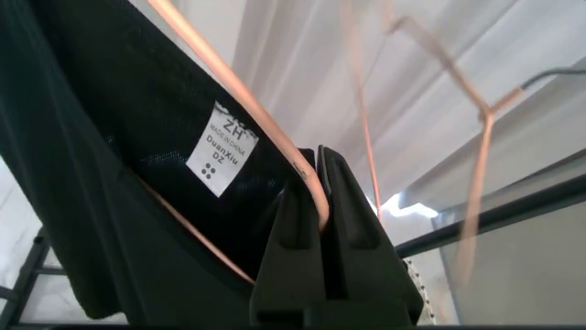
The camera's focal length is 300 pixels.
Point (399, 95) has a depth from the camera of 81.0 centimetres.
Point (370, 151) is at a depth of 99.0 centimetres.
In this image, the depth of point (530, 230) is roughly 110.9 centimetres.
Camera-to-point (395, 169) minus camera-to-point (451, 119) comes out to 26.1 centimetres.
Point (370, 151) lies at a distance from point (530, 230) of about 72.2 centimetres.
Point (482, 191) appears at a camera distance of 118.5 centimetres.
